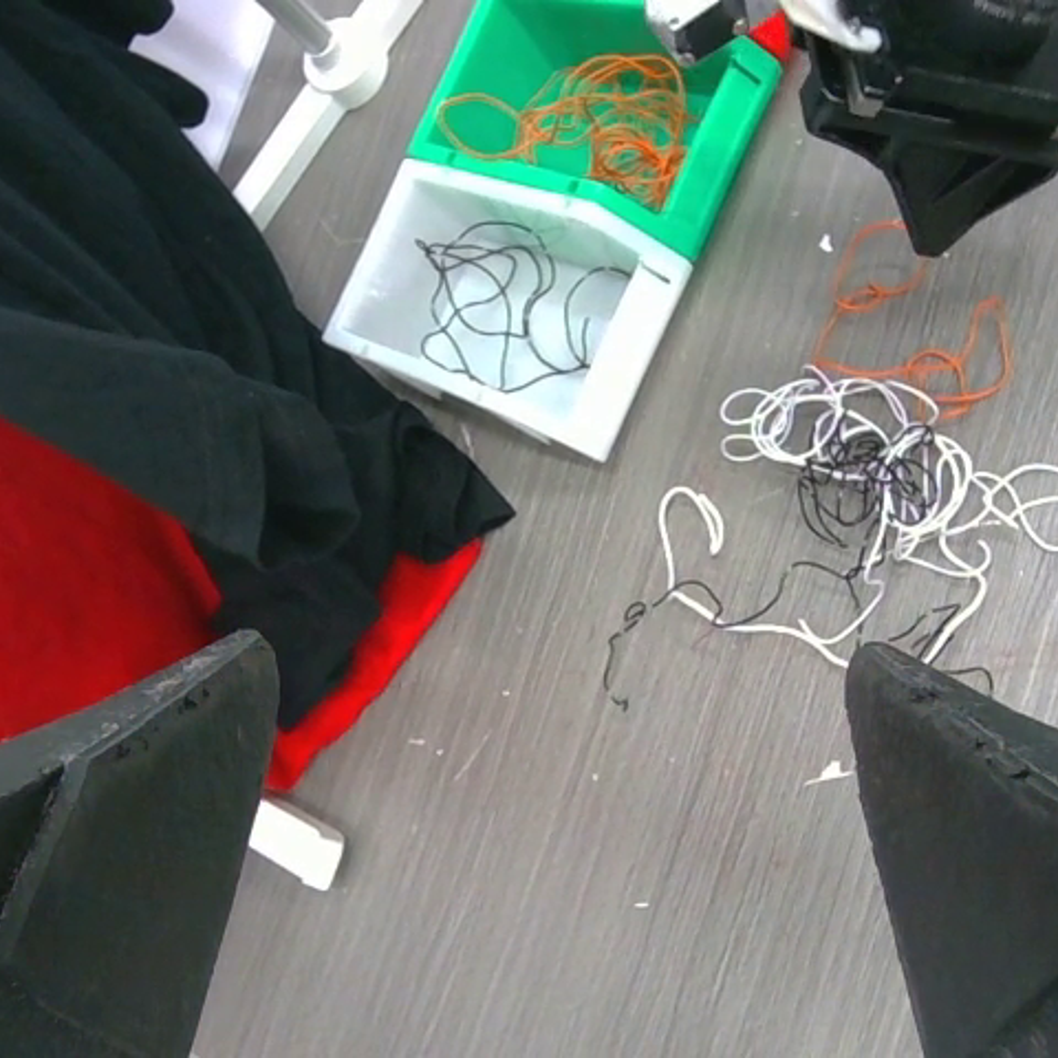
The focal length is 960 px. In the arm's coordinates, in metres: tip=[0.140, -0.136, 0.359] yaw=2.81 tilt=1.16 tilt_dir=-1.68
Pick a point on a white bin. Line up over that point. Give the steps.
White bin: pixel (569, 408)
Spot straight below the gripper: (894, 728)
Error right in the image: about -0.170 m
Error up in the image: about 0.189 m
Image right, in the arm's axes = (cos(yaw), sin(yaw)) = (cos(2.81), sin(2.81)) = (-0.946, 0.326)
Image up, in the arm's axes = (-sin(yaw), cos(yaw)) = (-0.326, -0.946)
Move = error right * image right + error up * image up = -0.170 * (-0.946, 0.326) + 0.189 * (-0.326, -0.946) = (0.099, -0.234) m
Goal = tip + move = (0.140, -0.136) + (0.099, -0.234) = (0.239, -0.370) m
Length of the move = sqrt(0.099^2 + (-0.234)^2) = 0.254 m
Lined up before the move (within 0.02 m)? 0.254 >= 0.02, so no
